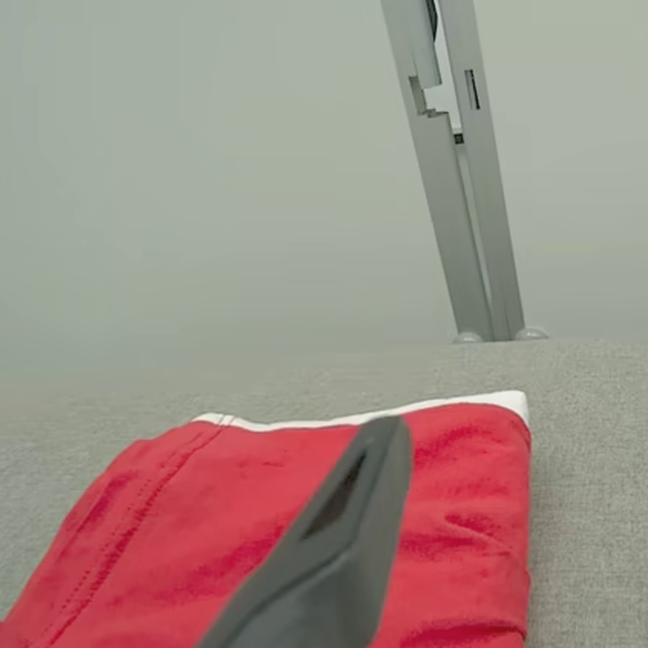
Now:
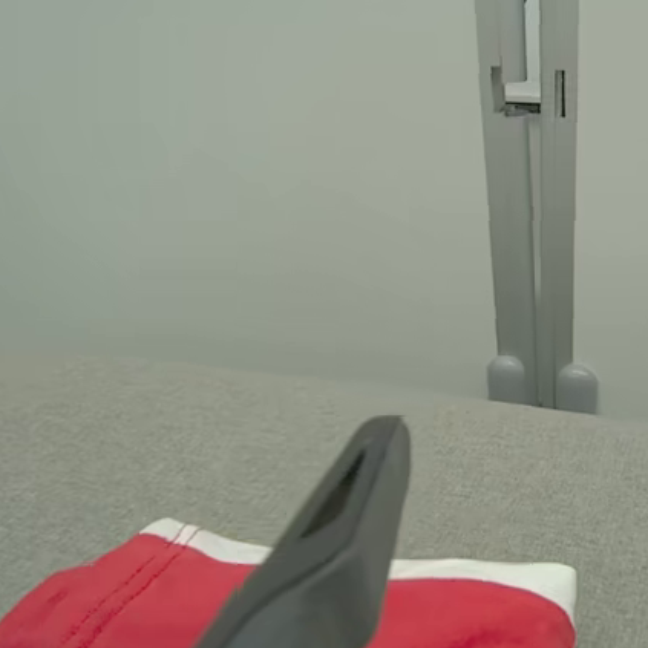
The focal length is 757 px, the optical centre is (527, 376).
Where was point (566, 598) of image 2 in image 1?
[519, 408]
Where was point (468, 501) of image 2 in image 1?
[442, 395]
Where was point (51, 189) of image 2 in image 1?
[29, 254]
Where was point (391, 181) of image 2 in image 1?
[338, 193]
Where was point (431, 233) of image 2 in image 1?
[380, 233]
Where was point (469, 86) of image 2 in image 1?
[392, 97]
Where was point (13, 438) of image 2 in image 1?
[56, 424]
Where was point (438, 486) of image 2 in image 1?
[417, 390]
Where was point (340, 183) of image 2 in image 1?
[293, 202]
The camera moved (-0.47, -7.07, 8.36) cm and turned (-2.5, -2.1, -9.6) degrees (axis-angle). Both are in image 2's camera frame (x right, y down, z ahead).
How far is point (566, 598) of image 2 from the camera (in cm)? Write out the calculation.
Same point in image 1: (519, 408)
Lens distortion: small
With the camera's turn undone = (519, 408) rotated by (2.5, 2.1, 9.6) degrees = (544, 376)
Parallax in y = 376 − 598 = -222 px
Pixels from centre = 376 − 376 = 0 px
Depth = (focal length × move down − pixels from centre × move ahead) ÷ parallax = (757 × (-7.07) − 0 × 8.36) ÷ (-222) = (-5351.99 − 0) ÷ (-222) = -5351.99 ÷ (-222) = 24.1 cm
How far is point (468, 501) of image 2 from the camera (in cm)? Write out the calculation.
Same point in image 1: (442, 395)
Lens distortion: small
With the camera's turn undone = (442, 395) rotated by (2.5, 2.1, 9.6) degrees = (471, 350)
Parallax in y = 350 − 501 = -151 px
Pixels from centre = 350 − 376 = -26 px
Depth = (focal length × move down − pixels from centre × move ahead) ÷ parallax = (757 × (-7.07) − (-26) × 8.36) ÷ (-151) = (-5351.99 − (-217.36)) ÷ (-151) = -5134.63 ÷ (-151) = 34.0 cm
